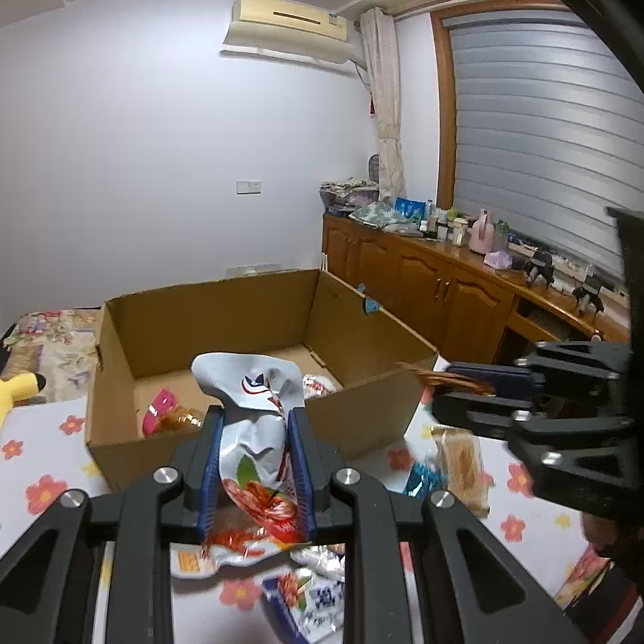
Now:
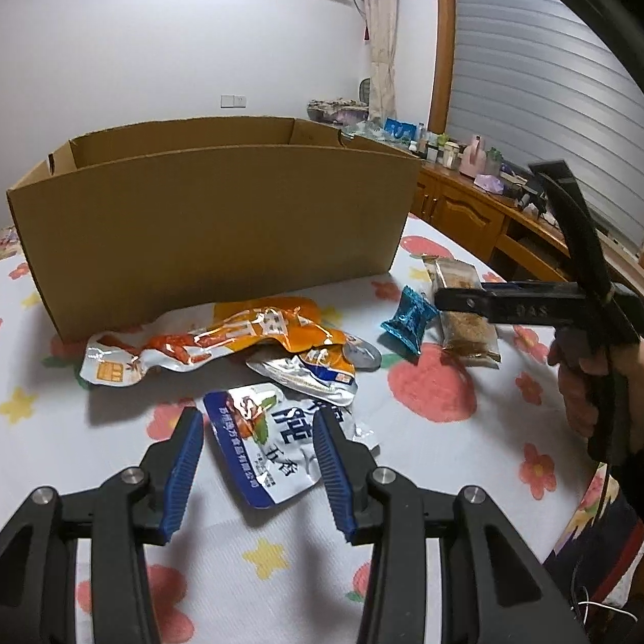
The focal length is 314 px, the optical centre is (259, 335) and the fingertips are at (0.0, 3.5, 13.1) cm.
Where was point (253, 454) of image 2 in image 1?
[296, 616]
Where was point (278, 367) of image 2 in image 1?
[312, 554]
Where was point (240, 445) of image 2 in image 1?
[287, 612]
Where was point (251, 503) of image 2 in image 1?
out of view
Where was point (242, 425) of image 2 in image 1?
[289, 599]
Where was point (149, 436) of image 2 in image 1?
[221, 600]
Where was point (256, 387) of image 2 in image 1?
[296, 570]
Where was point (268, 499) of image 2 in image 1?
[305, 642]
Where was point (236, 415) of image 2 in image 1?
[284, 593]
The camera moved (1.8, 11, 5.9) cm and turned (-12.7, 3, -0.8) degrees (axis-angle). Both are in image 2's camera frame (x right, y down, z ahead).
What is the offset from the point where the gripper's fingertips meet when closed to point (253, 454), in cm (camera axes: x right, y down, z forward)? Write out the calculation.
Match in image 1: (296, 616)
Lens distortion: too large to triangulate
Depth by eye ≈ 14.3 cm
Right of the camera ≈ -0.2 cm
Down from the camera ≈ 5.7 cm
Offset = (right, down, depth) - fingertips = (-0.2, 5.7, 14.3) - (0.0, 3.5, 13.1) = (-0.2, 2.2, 1.2) cm
Between the fingers? no
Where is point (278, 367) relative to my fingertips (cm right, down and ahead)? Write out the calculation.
Match in image 1: (312, 554)
Lens distortion: too large to triangulate
Depth by eye ≈ 18.6 cm
Right of the camera = (x - centre x) · depth / focal length = (278 - 259) · 18.6 / 314 = 1.1 cm
Down from the camera = (y - centre y) · depth / focal length = (367 - 335) · 18.6 / 314 = 1.9 cm
Offset = (right, down, depth) - fingertips = (1.1, 1.9, 18.6) - (0.0, 3.5, 13.1) = (1.1, -1.6, 5.5) cm
Between the fingers? no
